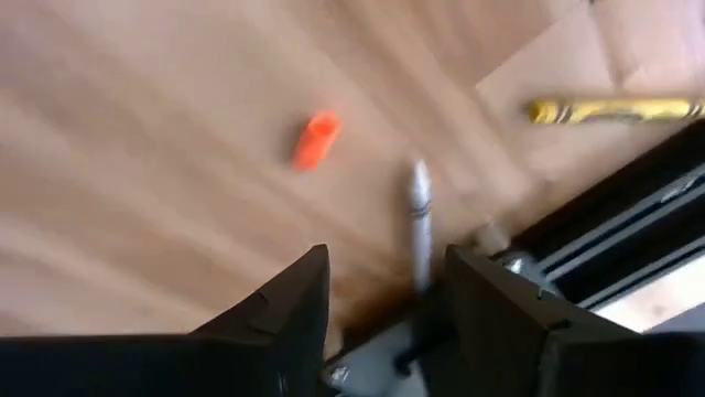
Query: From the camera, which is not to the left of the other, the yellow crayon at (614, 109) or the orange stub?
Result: the yellow crayon
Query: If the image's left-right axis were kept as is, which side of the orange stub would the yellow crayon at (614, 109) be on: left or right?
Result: right
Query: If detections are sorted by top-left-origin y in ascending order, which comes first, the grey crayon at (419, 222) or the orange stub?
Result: the orange stub
